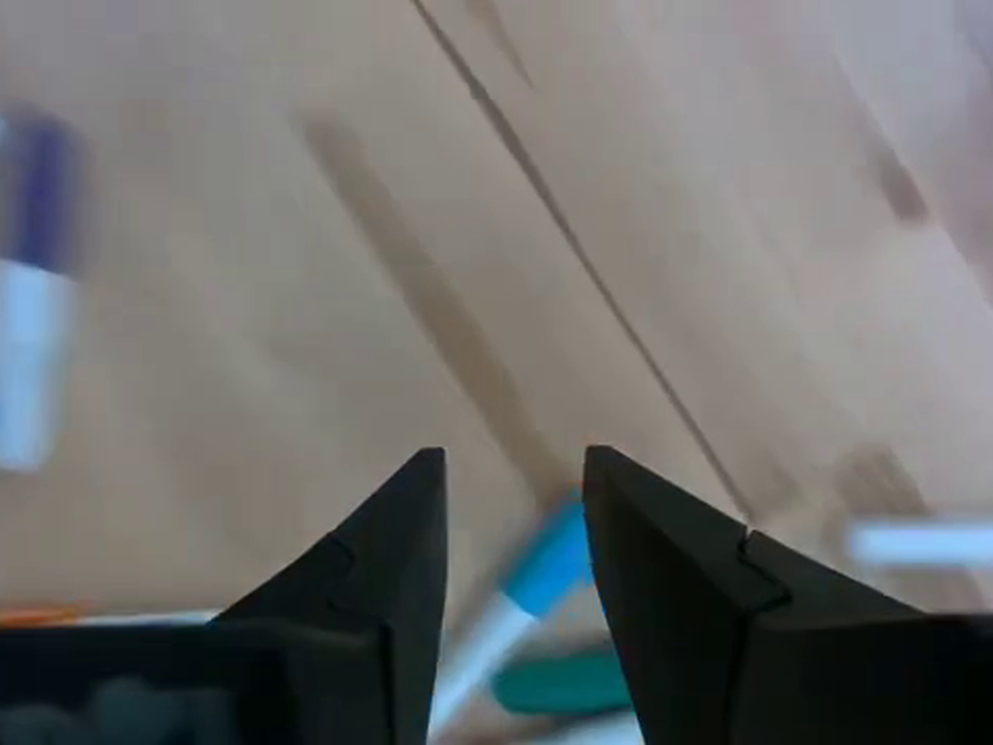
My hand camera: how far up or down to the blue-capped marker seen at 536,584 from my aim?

down 5.7 centimeters

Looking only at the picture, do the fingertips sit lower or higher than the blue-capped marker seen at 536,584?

higher

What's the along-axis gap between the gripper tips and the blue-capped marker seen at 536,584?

approximately 4.7 centimeters

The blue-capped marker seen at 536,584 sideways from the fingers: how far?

right 0.7 centimeters

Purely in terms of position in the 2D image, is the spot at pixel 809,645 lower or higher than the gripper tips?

lower

